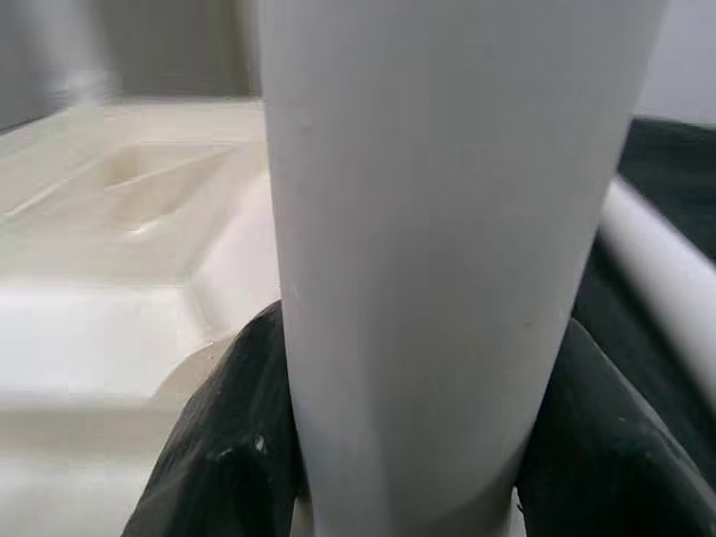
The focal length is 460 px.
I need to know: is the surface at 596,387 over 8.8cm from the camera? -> Nope
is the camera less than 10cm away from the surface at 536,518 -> Yep
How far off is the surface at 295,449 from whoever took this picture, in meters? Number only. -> 0.065
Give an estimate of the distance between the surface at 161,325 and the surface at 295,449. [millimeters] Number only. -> 180
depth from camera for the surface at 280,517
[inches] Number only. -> 2.4
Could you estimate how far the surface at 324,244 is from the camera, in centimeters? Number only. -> 5.3
